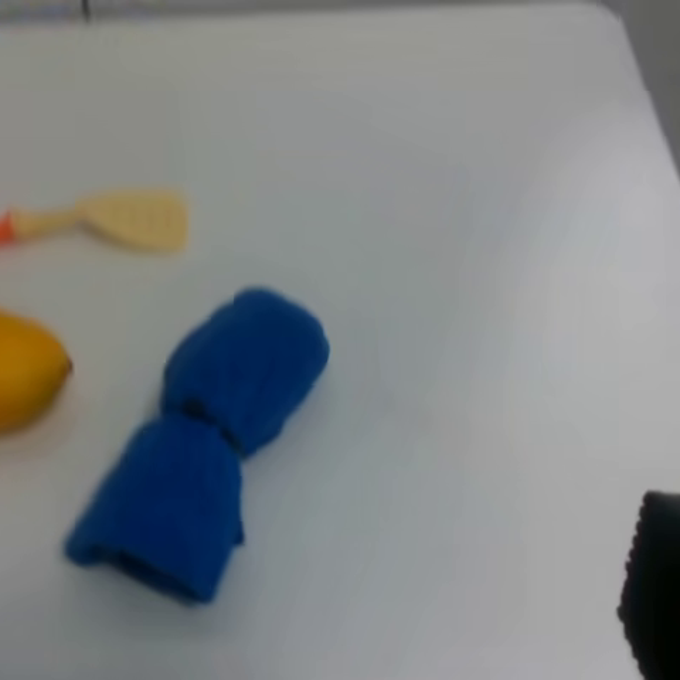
How far the fingers are from the blue cloth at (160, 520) in inches? Digits only. Answer: 10.2
